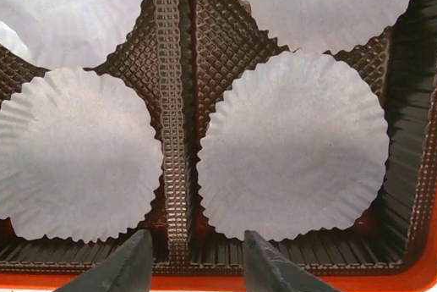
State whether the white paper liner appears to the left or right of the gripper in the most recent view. right
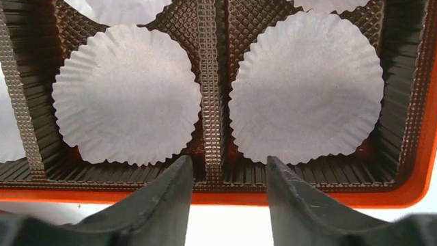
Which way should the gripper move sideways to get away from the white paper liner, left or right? left
